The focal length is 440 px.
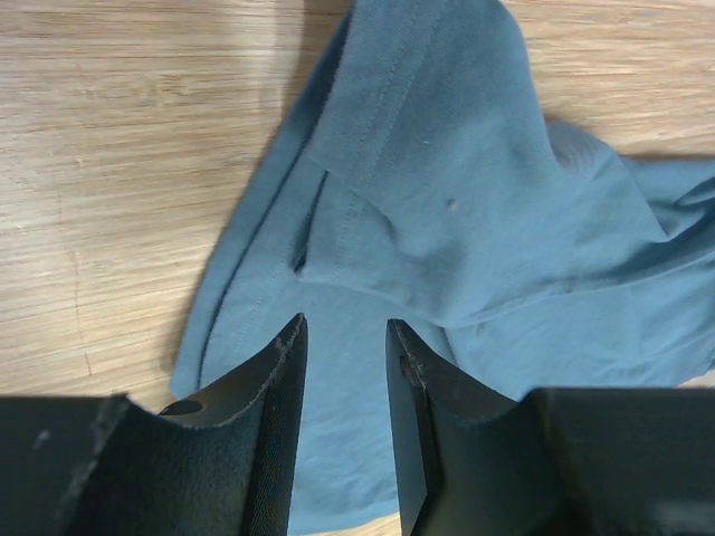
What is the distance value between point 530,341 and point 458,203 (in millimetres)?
203

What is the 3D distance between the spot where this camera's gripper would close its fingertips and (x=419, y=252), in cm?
5.5

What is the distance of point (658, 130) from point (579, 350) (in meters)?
0.172

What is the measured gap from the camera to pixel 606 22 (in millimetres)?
182

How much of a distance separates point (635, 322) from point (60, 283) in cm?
37.7

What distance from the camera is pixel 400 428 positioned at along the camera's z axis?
0.326 feet

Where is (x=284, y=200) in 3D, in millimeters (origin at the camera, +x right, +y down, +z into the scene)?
(-28, -26, 164)

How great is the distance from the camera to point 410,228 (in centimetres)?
16.1

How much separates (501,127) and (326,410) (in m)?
0.189

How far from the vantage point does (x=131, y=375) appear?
182mm

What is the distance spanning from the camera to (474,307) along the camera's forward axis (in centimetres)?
22.5

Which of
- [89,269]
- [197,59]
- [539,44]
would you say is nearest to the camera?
[197,59]

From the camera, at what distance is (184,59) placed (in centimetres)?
12.5

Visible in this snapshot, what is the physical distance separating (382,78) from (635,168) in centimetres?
19.1

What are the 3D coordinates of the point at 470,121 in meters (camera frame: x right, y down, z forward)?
(0.032, -0.042, 0.123)

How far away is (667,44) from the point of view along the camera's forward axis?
20.4 cm

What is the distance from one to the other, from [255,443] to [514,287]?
0.707ft

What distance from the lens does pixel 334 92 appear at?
5.02 inches

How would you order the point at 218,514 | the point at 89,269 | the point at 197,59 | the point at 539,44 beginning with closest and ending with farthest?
the point at 218,514, the point at 197,59, the point at 89,269, the point at 539,44

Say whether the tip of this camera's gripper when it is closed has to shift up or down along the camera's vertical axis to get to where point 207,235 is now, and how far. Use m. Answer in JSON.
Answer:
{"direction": "up", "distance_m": 0.031}

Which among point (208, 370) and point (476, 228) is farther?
point (208, 370)

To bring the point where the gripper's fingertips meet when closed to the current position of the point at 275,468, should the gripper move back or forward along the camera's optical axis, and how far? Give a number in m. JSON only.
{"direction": "back", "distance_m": 0.069}

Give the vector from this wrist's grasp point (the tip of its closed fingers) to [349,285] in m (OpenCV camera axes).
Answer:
(-0.001, -0.012, 0.050)

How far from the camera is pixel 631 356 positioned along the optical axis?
1.226 ft

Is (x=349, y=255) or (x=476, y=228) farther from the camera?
(x=349, y=255)

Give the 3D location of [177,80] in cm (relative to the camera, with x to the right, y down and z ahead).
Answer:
(-5.3, -5.6, 12.8)
